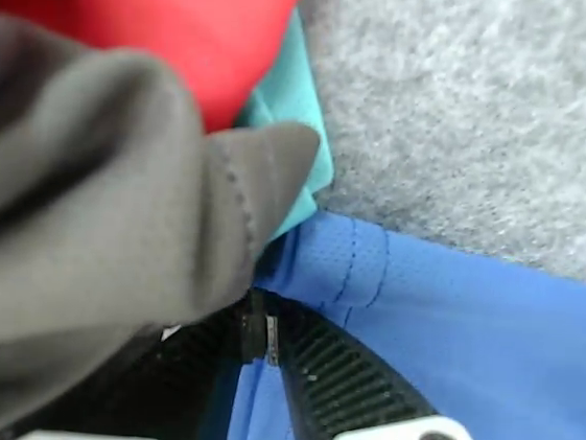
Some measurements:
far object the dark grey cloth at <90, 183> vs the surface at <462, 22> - the surface at <462, 22>
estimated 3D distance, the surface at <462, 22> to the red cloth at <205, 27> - 2.0 inches
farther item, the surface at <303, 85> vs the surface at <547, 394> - the surface at <547, 394>
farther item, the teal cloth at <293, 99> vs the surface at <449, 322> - the surface at <449, 322>
